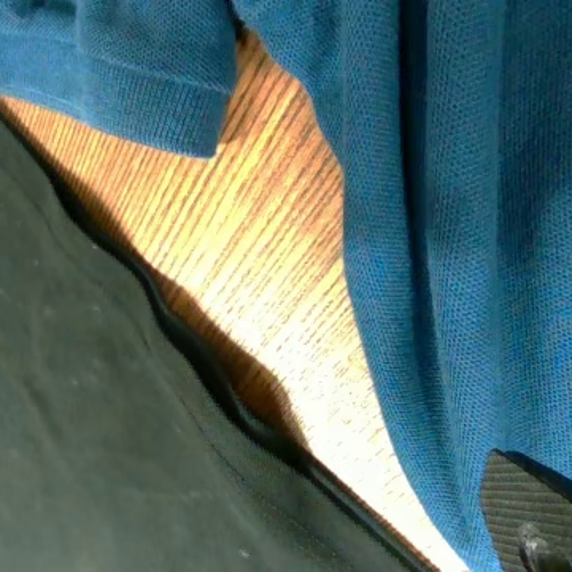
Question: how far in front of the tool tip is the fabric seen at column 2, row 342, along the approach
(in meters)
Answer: Estimated 0.12 meters.

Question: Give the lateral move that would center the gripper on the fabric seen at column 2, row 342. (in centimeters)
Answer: 11 centimeters left to line up with the fabric seen at column 2, row 342.

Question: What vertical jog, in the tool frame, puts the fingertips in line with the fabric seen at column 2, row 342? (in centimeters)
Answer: The up/down move of the end effector in its own frame that lines it up with the fabric seen at column 2, row 342 is 5 centimeters down.

